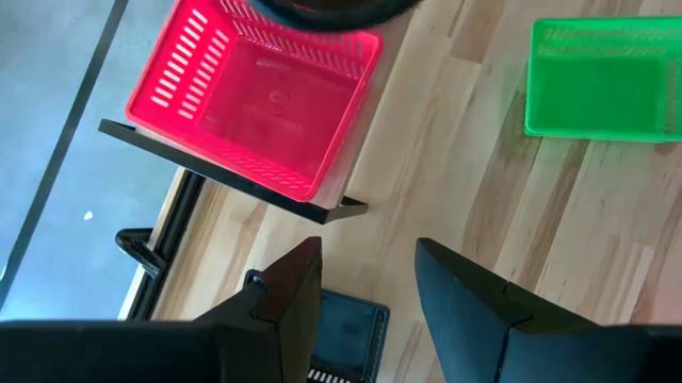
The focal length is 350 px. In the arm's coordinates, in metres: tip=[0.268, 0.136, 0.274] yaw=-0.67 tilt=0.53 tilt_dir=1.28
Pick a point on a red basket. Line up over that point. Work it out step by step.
Red basket: at (252, 88)
Where the gripper would land: (409, 246)
Error right in the image ≈ -0.118 m
Error up in the image ≈ 0.130 m
Image right, in the arm's axes = (cos(yaw), sin(yaw)) = (cos(-0.67), sin(-0.67)) = (0.784, -0.621)
Image up, in the arm's axes = (-sin(yaw), cos(yaw)) = (0.621, 0.784)
Move = error right × image right + error up × image up = -0.118 × (0.784, -0.621) + 0.130 × (0.621, 0.784) = (-0.012, 0.175) m
Target = tip + move = (0.268, 0.136) + (-0.012, 0.175) = (0.256, 0.311) m
Length of the move = √((-0.012)² + 0.175²) = 0.175 m
Lined up before moving (within 0.02 m)? 0.175 ≥ 0.02, so no
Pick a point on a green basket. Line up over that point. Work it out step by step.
Green basket: at (604, 88)
Where the gripper would land: (409, 246)
Error right in the image ≈ 0.211 m
Error up in the image ≈ 0.166 m
Image right, in the arm's axes = (cos(yaw), sin(yaw)) = (cos(-0.67), sin(-0.67)) = (0.784, -0.621)
Image up, in the arm's axes = (-sin(yaw), cos(yaw)) = (0.621, 0.784)
Move = error right × image right + error up × image up = 0.211 × (0.784, -0.621) + 0.166 × (0.621, 0.784) = (0.269, -0.001) m
Target = tip + move = (0.268, 0.136) + (0.269, -0.001) = (0.537, 0.135) m
Length of the move = √(0.269² + (-0.001)²) = 0.269 m
Lined up before moving (within 0.02 m)? 0.269 ≥ 0.02, so no
